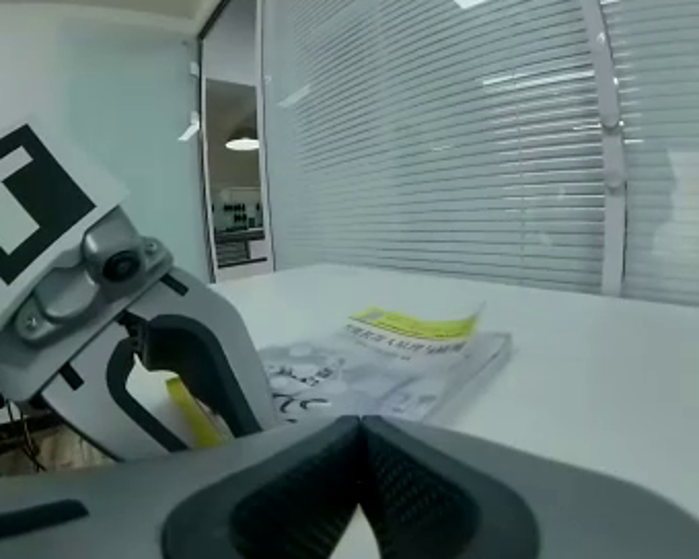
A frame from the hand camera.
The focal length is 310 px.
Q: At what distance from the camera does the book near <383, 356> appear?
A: 0.275 meters
